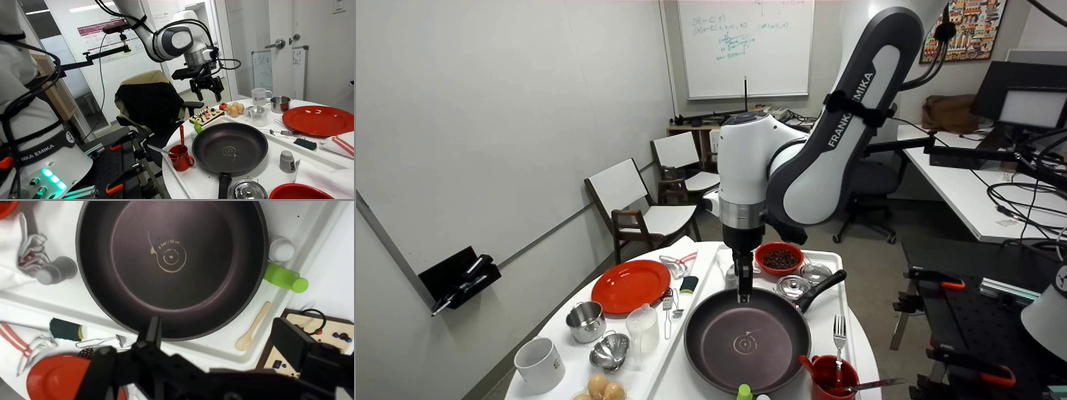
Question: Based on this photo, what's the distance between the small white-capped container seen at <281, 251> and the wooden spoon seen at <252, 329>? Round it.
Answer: 7 in

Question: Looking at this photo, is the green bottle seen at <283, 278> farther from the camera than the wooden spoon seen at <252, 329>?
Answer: Nope

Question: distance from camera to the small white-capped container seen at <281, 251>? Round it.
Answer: 12 in

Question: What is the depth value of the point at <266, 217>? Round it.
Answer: 14 in

